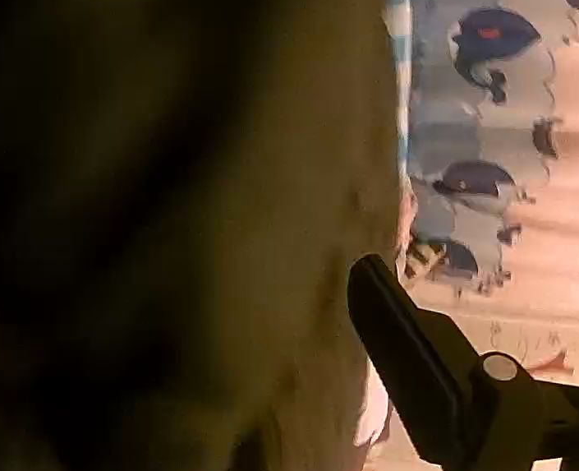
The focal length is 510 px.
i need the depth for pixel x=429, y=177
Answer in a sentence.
Pixel x=429, y=177 sits about 1.29 m away.

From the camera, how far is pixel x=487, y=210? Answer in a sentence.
I'd say 1.54 m.

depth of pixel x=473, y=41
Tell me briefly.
Somewhere near 1.11 m.

